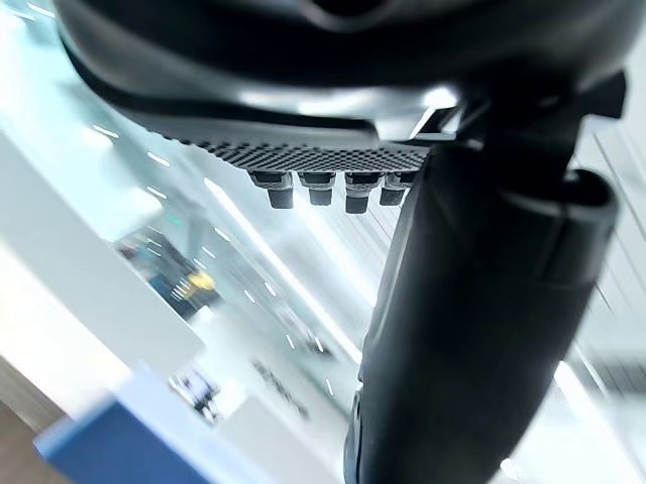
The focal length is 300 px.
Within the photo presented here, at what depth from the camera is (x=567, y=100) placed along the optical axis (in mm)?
45

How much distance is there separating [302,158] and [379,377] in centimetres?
5.8

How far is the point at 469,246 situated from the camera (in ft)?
0.155

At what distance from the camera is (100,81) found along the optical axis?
0.154 ft

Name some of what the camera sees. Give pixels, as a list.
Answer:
- blue folder (111, 449)

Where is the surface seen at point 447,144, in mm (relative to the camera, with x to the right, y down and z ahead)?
(18, -18, 50)

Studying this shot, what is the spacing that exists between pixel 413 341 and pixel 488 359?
13 mm

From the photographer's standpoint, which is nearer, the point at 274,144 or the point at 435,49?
the point at 435,49

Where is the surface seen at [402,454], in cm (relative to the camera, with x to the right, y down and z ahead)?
(1.4, 4.2, 6.4)

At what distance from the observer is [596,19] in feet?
0.123

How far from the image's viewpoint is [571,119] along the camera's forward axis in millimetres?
45

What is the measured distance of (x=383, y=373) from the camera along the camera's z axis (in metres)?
0.063

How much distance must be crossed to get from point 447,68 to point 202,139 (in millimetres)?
46

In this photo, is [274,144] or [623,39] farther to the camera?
[274,144]

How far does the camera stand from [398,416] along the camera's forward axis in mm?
62

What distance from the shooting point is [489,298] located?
0.157 feet

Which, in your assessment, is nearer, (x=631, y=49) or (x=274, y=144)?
(x=631, y=49)
